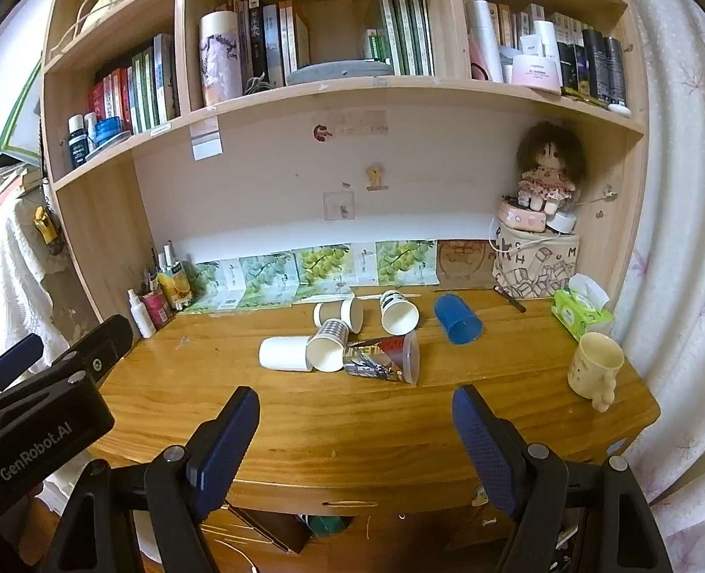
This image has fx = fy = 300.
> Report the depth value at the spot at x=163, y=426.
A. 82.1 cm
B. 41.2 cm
B. 41.2 cm
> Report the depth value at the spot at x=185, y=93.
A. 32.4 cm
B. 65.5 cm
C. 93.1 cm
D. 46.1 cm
A. 32.4 cm
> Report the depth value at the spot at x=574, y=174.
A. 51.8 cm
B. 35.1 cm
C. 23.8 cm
A. 51.8 cm
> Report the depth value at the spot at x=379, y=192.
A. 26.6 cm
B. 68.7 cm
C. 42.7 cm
B. 68.7 cm
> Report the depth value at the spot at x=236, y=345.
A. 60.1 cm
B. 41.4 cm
A. 60.1 cm
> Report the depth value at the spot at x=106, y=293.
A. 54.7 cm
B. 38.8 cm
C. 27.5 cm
A. 54.7 cm
